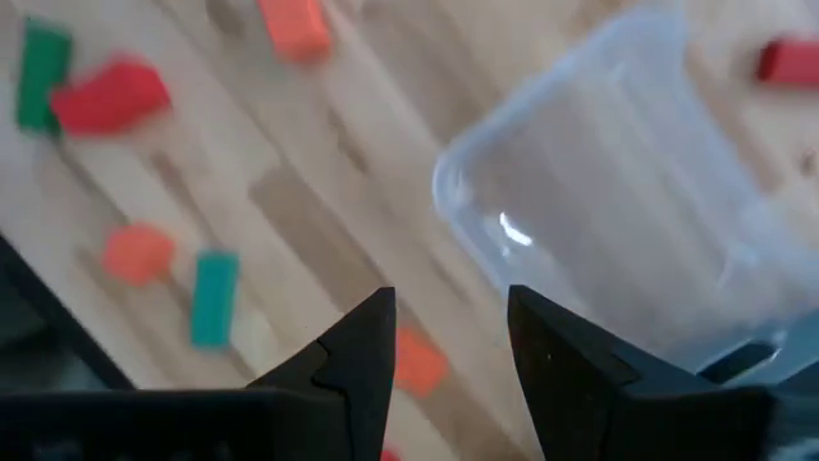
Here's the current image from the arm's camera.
**If objects in the photo were listed from top to bottom, which of the orange block @ (137, 256) or the green block @ (49, 44) would come later?
1: the green block 2: the orange block**
2

**Reading the camera's view from left to right, is the gripper reached before the orange block @ (137, 256)?
1: yes 2: no**
2

**Working up from the photo's lower edge, would the orange block @ (137, 256) be met later than the red block @ (104, 103)?
1: no 2: yes**
1

